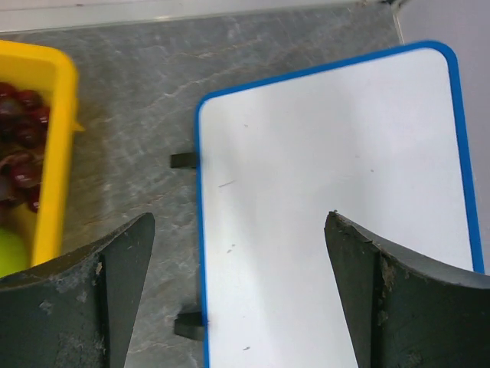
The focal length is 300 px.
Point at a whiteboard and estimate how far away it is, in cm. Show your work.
Location: (360, 137)
Edges: (201, 228), (473, 194)
Apparent size = √((473 − 201)² + (228 − 194)²) = 274 px
Physical size ≈ 20.9 cm
Distance = focal length × physical size / apparent size = 300 × 20.9 / 274 = 22.9 cm
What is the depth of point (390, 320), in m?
0.086
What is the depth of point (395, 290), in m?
0.082
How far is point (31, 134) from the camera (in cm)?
25.4
